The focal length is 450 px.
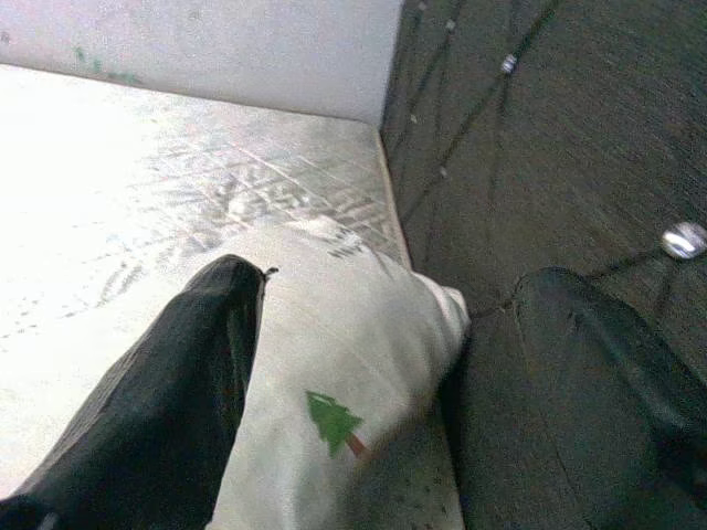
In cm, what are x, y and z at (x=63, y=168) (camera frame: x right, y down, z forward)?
(-53.0, -16.8, 82.5)

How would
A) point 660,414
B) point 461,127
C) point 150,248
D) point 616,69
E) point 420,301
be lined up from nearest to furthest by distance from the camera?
point 660,414, point 616,69, point 420,301, point 461,127, point 150,248

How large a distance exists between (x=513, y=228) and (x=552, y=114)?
9.8 cm

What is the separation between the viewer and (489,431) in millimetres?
394

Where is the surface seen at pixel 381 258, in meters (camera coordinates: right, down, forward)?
(0.031, -0.002, 0.511)

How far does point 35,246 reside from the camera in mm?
642

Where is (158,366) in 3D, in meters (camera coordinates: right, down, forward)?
(-0.027, 0.015, 0.063)

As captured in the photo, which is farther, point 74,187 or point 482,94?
point 74,187

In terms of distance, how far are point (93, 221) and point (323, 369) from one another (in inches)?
21.80

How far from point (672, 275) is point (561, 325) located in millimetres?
186

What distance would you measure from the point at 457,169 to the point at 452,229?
0.075 m

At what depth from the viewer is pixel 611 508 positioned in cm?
6.9

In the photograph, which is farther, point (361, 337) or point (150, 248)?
point (150, 248)

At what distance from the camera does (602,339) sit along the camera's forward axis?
71 mm

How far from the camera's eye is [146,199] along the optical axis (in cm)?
78.9

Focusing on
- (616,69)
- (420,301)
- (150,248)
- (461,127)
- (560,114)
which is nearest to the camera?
(616,69)

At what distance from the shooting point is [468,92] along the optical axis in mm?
552

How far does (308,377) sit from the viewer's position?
0.333 metres

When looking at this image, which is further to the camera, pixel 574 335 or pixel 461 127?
pixel 461 127

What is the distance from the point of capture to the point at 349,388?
343mm

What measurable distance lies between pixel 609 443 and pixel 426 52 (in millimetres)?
831

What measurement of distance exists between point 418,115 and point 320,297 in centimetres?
51.1

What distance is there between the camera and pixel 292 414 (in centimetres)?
30.7
